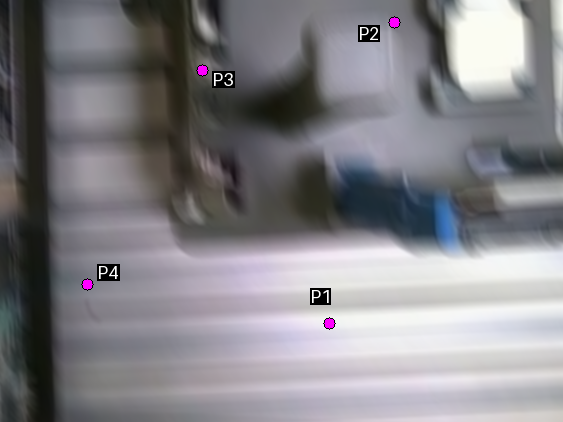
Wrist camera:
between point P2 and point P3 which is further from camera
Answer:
point P2
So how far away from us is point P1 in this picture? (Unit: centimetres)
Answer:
36.7 centimeters
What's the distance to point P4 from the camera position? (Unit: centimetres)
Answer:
34.6 centimeters
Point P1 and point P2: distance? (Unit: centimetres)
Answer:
17.4 centimeters
